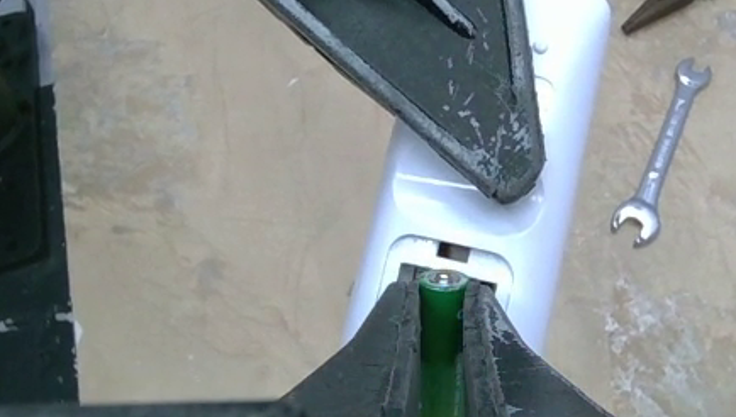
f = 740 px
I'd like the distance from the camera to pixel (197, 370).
37.2 cm
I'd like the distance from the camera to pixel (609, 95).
42.7 cm
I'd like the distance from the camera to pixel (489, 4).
15.4 cm
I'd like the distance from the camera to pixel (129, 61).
49.0 cm
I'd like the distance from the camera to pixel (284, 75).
46.6 cm
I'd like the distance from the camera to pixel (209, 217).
41.7 cm
